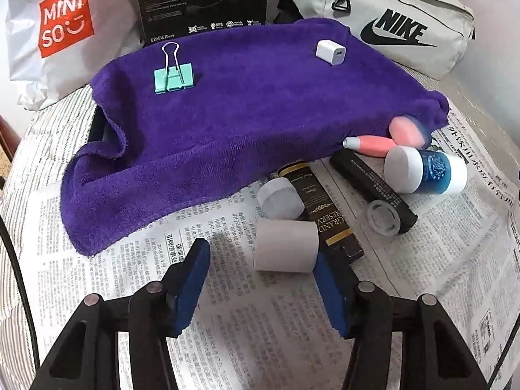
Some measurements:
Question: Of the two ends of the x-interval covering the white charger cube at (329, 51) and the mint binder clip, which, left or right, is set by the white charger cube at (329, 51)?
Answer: Right.

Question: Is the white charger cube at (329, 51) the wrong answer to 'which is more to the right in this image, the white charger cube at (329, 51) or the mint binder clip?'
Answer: No.

